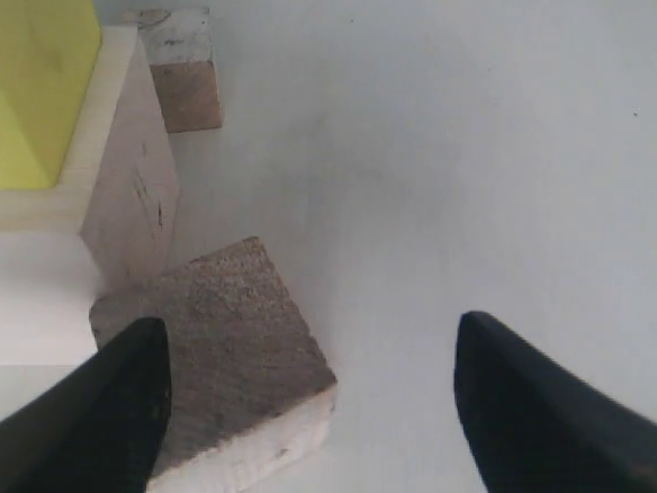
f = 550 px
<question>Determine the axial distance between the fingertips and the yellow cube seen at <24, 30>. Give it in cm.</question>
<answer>Approximately 2.5 cm</answer>
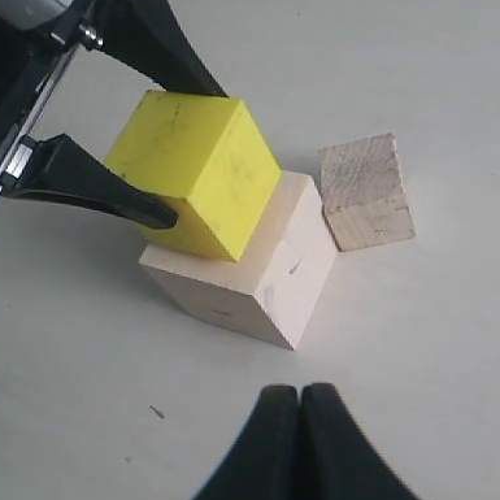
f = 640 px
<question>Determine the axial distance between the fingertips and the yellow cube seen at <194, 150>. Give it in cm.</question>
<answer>Approximately 19.9 cm</answer>
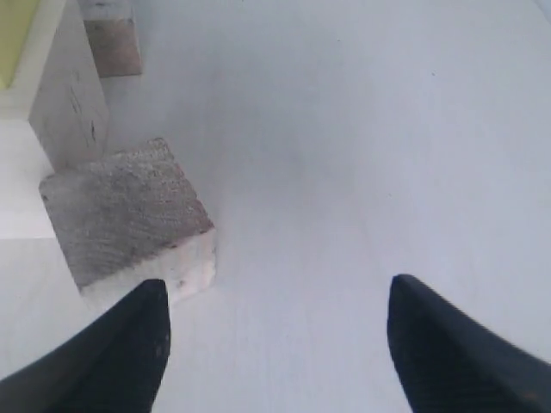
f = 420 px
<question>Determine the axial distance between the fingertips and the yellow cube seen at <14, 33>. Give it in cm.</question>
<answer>Approximately 5.8 cm</answer>
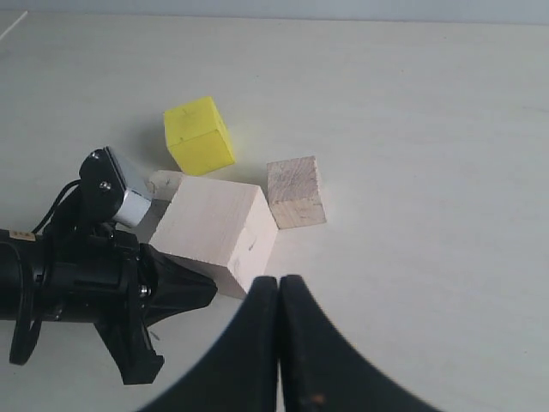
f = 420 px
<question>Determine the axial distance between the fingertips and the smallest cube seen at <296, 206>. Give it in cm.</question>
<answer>Approximately 27.4 cm</answer>
